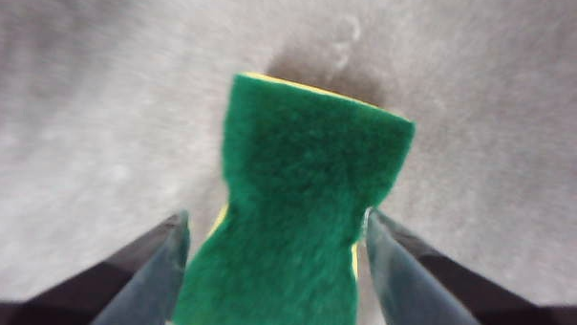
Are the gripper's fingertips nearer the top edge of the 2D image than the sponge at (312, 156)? no
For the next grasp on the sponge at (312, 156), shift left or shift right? right
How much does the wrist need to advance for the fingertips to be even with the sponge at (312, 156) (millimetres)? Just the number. 25
